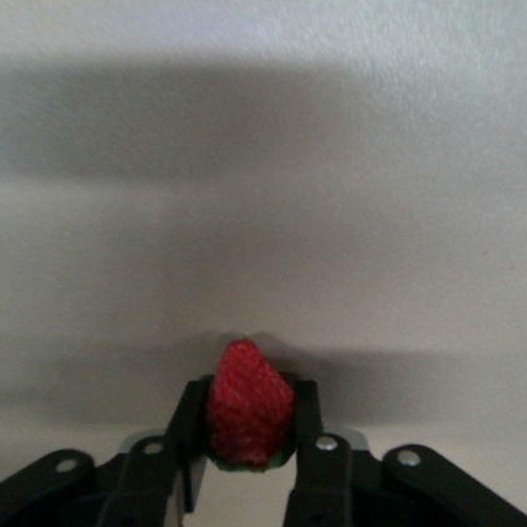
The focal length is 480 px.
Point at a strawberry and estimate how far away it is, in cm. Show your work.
Position in the image: (252, 401)
Edge pixels: (251, 340), (251, 471)
Apparent size = 471 - 340 = 131 px
True size ≈ 3.7 cm
Distance from the camera = focal length * true size / apparent size = 480 * 3.7 / 131 = 13.6 cm
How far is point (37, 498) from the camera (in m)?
0.097
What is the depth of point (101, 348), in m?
0.156
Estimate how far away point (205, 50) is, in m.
0.127
